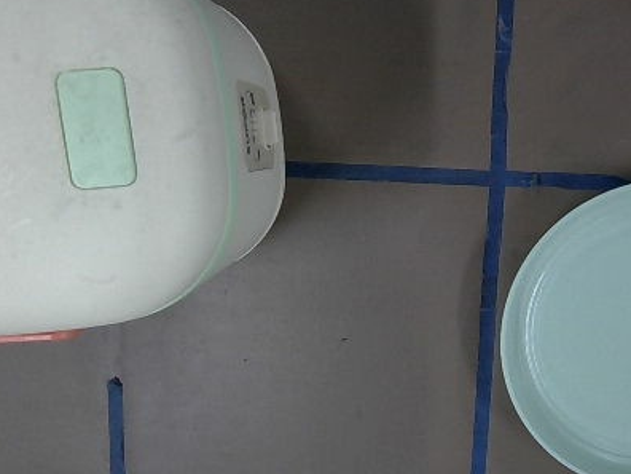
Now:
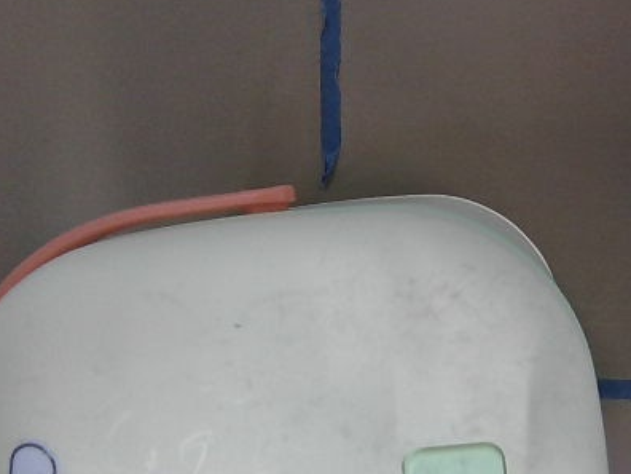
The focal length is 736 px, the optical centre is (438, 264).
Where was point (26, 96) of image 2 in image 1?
out of view
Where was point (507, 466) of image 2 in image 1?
[126, 84]
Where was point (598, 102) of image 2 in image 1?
out of view
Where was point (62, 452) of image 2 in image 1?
out of view
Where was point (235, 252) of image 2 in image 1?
out of view
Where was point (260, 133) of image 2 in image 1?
out of view
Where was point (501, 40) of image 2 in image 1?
out of view
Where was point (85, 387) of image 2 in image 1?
out of view
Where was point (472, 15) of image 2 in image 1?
out of view
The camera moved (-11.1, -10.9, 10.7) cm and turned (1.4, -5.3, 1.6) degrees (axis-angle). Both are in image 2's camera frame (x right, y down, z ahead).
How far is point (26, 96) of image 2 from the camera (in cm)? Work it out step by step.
Same point in image 1: out of view, so can't triangulate
Depth ≈ 37.7 cm
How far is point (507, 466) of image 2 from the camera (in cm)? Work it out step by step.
Same point in image 1: (126, 84)
Lens distortion: small
Corrected for the turn = (126, 84) rotated by (-1.4, 5.3, -1.6) degrees = (201, 116)
Disparity in y = 116 - 466 = -350 px
Pixels from centre = 116 - 264 = -148 px
Depth = (focal length * move down - pixels from centre * move ahead) / disparity = (736 * (-10.9) - (-148) * 10.7) / (-350) = (-8022.4 - (-1583.6)) / (-350) = -6438.8 / (-350) = 18.4 cm
